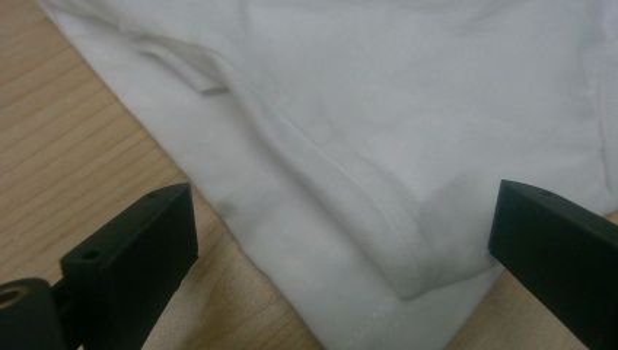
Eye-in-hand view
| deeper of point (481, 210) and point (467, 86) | point (467, 86) |
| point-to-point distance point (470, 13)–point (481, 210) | 8.9 cm |
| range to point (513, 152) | 10.6 cm |
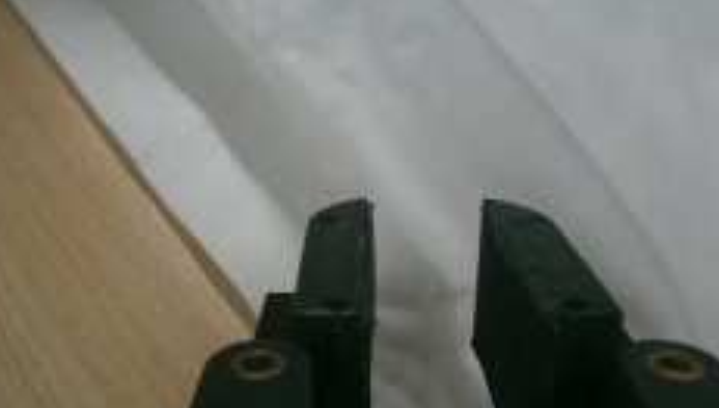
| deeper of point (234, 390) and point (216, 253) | point (216, 253) |
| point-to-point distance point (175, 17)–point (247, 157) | 4.7 cm |
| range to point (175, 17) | 17.8 cm |
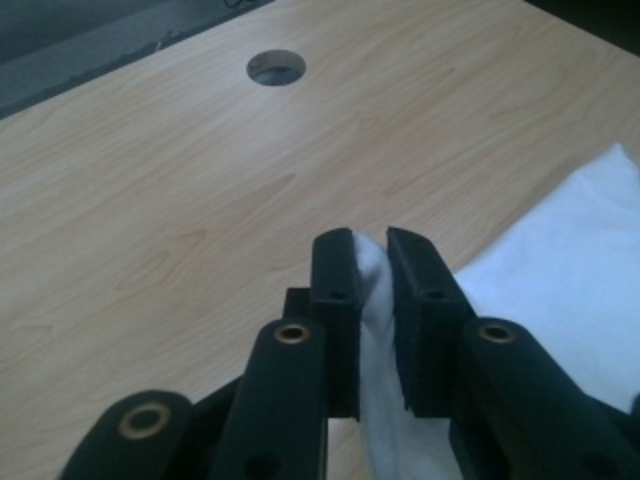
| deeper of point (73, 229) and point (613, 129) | point (613, 129) |
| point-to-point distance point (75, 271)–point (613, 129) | 38.7 cm |
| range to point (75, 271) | 25.8 cm |
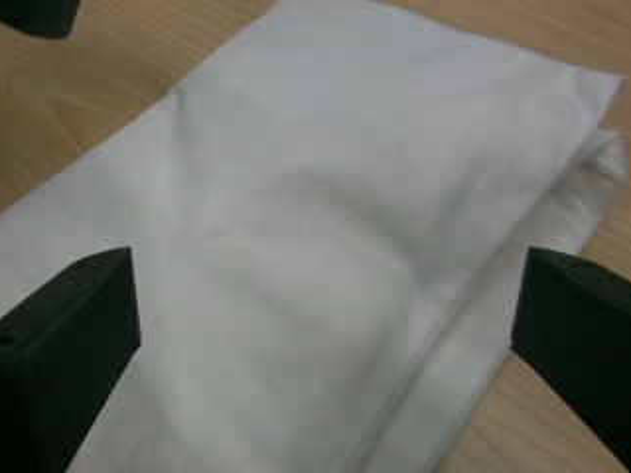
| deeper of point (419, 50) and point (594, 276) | point (419, 50) |
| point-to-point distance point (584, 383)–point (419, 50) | 14.1 cm |
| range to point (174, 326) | 13.9 cm |
